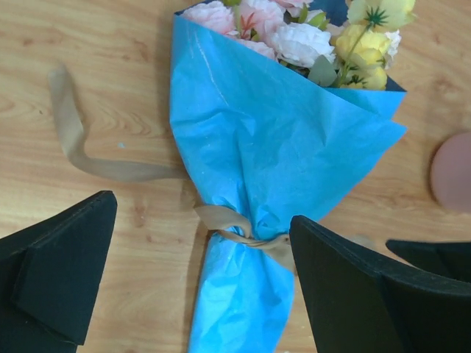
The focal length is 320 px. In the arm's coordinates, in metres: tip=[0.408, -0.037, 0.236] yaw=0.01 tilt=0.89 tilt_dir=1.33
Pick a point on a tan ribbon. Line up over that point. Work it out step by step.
Tan ribbon: at (220, 218)
Spot straight below the gripper: (143, 190)
Offset right in the picture ≈ 0.072 m
Offset up in the picture ≈ -0.025 m
Picture right, in the arm's axes = (cos(yaw), sin(yaw)) = (cos(0.01), sin(0.01)) = (1.000, 0.010)
Picture up, in the arm's axes = (-sin(yaw), cos(yaw)) = (-0.010, 1.000)
Move = offset right · picture right + offset up · picture up = 0.072 · (1.000, 0.010) + (-0.025) · (-0.010, 1.000) = (0.072, -0.024) m
New position = tip + move = (0.408, -0.037) + (0.072, -0.024) = (0.480, -0.061) m
Distance to move = √(0.072² + (-0.024)²) = 0.076 m
Already lined up (within 0.02 m)? 0.076 ≥ 0.02, so no
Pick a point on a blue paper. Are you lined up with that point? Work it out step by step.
Blue paper: at (283, 139)
Spot straight below the gripper: (143, 190)
Offset right in the picture ≈ 0.116 m
Offset up in the picture ≈ 0.055 m
Picture right, in the arm's axes = (cos(yaw), sin(yaw)) = (cos(0.01), sin(0.01)) = (1.000, 0.010)
Picture up, in the arm's axes = (-sin(yaw), cos(yaw)) = (-0.010, 1.000)
Move = offset right · picture right + offset up · picture up = 0.116 · (1.000, 0.010) + 0.055 · (-0.010, 1.000) = (0.115, 0.056) m
New position = tip + move = (0.408, -0.037) + (0.115, 0.056) = (0.523, 0.019) m
Distance to move = √(0.115² + 0.056²) = 0.128 m
Lined up (within 0.02 m)? 0.128 ≥ 0.02, so no
